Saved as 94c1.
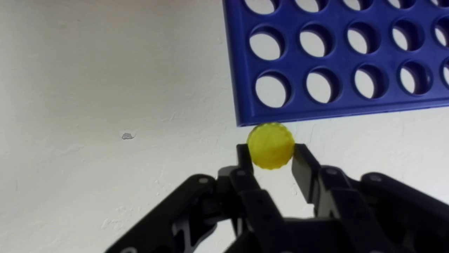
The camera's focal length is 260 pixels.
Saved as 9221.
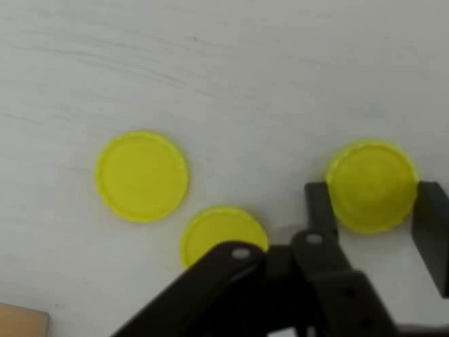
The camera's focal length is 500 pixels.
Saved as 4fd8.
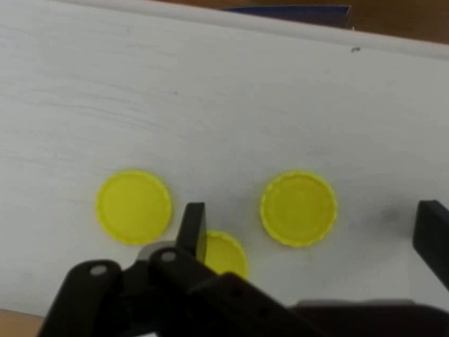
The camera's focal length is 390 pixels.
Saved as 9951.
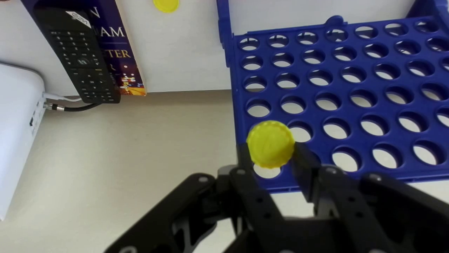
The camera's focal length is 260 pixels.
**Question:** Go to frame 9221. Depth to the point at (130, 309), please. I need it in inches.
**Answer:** 7.6 inches.

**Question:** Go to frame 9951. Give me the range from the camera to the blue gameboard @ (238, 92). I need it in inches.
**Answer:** 10.7 inches.

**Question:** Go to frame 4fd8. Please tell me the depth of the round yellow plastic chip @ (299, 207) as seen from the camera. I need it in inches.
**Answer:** 6.4 inches.

